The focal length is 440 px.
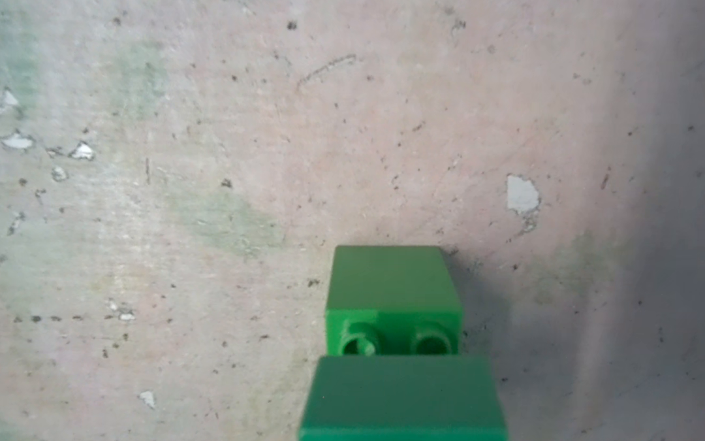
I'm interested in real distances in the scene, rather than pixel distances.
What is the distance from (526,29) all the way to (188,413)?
0.154 meters

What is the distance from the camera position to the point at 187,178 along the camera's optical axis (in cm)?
13.1

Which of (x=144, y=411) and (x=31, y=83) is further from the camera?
(x=144, y=411)

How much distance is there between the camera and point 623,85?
0.120 m

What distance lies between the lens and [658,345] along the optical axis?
143mm

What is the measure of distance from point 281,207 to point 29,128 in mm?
68

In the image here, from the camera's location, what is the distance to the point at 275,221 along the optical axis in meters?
0.133

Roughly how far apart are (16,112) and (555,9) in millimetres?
144

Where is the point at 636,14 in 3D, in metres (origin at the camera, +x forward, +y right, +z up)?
(0.115, 0.076, 0.051)

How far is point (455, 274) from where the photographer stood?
0.137 meters

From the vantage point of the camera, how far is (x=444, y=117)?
0.124 metres

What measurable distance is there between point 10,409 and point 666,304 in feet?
0.732

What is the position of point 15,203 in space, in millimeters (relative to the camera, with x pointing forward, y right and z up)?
(134, -94, 4)

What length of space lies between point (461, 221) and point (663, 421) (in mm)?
111

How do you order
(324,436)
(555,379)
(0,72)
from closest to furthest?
1. (324,436)
2. (0,72)
3. (555,379)

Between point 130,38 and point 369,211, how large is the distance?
7.4 cm

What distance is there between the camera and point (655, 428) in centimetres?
15.3

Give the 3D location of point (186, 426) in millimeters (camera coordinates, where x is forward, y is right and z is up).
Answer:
(155, -58, -68)

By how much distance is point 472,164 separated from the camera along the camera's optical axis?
127 millimetres

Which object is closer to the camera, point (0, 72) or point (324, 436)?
point (324, 436)

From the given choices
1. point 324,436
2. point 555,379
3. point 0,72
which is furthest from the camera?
point 555,379

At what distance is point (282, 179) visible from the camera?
130mm
